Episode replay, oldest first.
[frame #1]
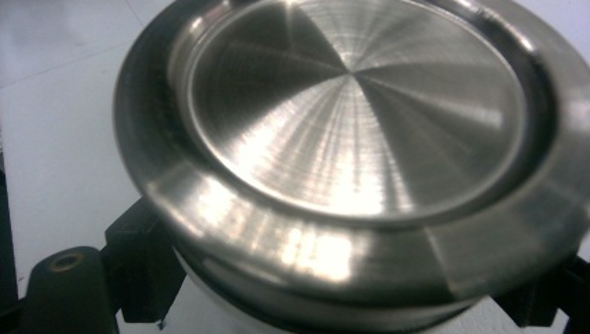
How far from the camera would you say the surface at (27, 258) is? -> About 0.14 m.
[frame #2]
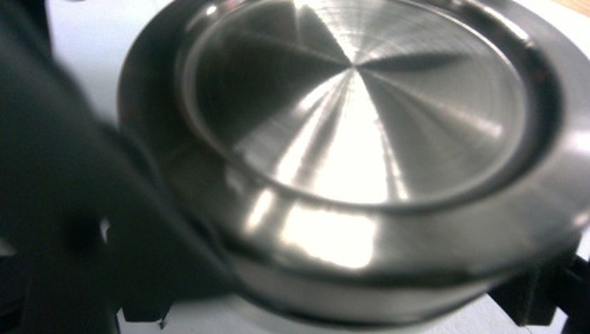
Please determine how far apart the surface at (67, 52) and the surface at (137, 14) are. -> About 0.08 m.
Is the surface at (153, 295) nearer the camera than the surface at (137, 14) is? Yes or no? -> Yes.
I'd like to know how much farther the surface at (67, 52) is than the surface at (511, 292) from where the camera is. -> About 0.21 m.
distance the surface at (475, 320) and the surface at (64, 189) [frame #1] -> About 0.20 m.
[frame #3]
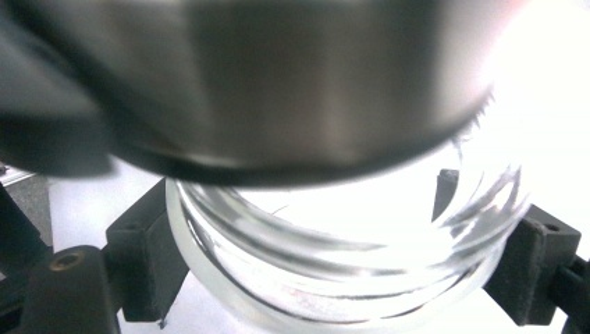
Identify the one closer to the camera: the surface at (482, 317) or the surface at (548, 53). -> The surface at (482, 317).
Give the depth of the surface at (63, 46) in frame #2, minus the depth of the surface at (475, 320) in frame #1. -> 0.17 m.
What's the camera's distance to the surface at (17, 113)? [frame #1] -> About 0.19 m.
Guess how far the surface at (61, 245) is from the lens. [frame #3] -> About 0.19 m.
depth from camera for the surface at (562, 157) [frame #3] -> About 0.22 m.
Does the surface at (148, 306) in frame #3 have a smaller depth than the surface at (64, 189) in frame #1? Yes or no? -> Yes.
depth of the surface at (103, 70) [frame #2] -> About 0.27 m.
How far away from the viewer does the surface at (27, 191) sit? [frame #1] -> About 0.16 m.
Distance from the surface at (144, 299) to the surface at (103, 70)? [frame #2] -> About 0.27 m.
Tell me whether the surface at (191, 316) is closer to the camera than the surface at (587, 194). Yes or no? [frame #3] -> Yes.
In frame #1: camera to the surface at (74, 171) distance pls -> About 0.17 m.
